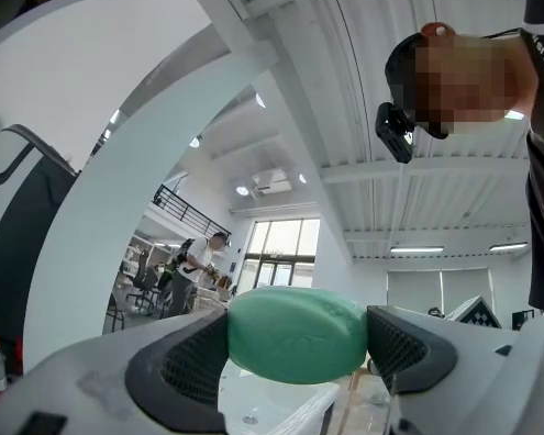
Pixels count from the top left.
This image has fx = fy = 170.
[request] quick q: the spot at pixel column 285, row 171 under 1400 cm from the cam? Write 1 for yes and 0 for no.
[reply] 1
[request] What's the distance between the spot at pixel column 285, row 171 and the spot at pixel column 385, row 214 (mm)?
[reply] The vector from the spot at pixel column 285, row 171 to the spot at pixel column 385, row 214 has a length of 3909 mm.
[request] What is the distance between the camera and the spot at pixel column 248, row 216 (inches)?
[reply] Seen from the camera, the spot at pixel column 248, row 216 lies at a depth of 292.8 in.
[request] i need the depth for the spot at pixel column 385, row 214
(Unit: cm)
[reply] From where the picture was taken, the spot at pixel column 385, row 214 is about 249.4 cm away.
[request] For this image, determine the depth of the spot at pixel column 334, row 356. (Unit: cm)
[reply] From the lens, the spot at pixel column 334, row 356 is about 6.2 cm away.
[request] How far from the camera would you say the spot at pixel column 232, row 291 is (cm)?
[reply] The spot at pixel column 232, row 291 sits 563.2 cm from the camera.
